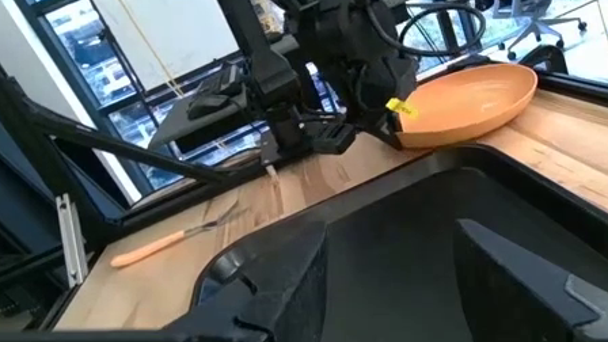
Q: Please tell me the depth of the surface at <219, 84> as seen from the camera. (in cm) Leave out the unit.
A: 121.4
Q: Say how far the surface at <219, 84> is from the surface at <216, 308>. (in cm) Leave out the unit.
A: 119.6
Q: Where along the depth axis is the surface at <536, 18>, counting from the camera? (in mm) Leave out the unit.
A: 3255
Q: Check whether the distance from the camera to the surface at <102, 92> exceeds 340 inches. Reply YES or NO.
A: NO.
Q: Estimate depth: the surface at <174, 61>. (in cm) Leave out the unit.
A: 331.3
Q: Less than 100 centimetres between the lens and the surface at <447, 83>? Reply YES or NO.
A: YES.
